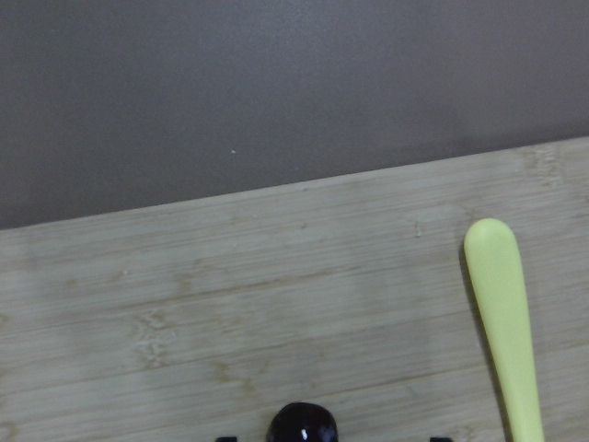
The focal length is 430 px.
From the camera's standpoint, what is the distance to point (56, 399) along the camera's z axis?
0.172 m

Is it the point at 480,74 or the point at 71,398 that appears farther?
the point at 480,74

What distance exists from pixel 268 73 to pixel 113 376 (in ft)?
0.475

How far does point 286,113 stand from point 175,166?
54mm

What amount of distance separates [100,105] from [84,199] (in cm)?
4.2

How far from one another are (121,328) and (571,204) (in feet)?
0.668

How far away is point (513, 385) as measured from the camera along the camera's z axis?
17.8 cm

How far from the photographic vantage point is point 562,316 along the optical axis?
188mm

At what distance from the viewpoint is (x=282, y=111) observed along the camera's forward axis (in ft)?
0.624

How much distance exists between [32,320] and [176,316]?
58mm

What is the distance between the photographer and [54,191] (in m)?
0.182

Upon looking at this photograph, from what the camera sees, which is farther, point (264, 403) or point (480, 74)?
point (480, 74)

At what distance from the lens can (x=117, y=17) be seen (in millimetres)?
189

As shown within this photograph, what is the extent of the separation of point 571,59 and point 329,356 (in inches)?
7.07

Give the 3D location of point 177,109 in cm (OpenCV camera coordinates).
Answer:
(-5.2, -4.9, 18.7)

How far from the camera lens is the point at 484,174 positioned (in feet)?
0.626

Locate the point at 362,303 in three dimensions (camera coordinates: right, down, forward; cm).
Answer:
(2.9, 3.6, 18.3)

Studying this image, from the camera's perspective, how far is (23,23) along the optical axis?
186 mm

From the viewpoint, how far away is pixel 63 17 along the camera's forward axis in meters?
0.187

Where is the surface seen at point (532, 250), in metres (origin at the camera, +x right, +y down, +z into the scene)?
(0.105, 0.014, 0.189)
